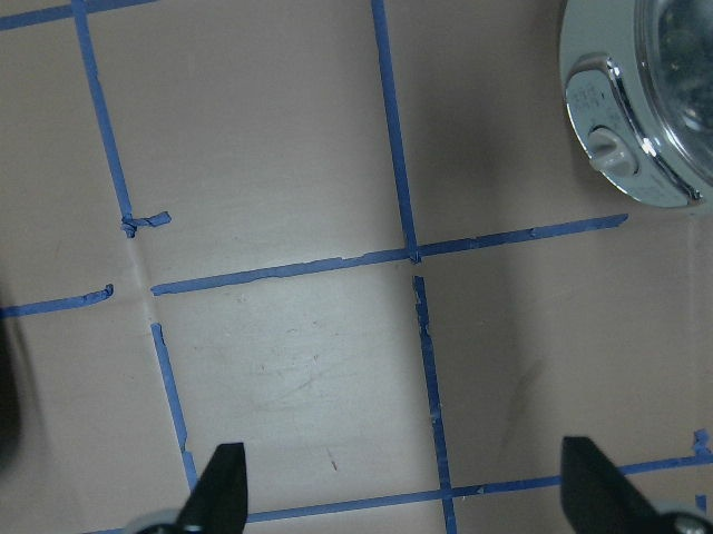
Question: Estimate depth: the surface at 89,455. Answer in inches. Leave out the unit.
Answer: 19.4

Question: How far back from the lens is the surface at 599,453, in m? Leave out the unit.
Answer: 0.134

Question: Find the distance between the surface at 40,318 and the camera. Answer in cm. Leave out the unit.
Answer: 46.7

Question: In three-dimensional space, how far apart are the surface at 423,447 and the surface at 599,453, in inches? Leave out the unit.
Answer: 14.6

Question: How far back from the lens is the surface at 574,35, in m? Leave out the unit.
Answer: 0.352

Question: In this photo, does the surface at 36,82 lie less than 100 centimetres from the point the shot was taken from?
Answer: yes

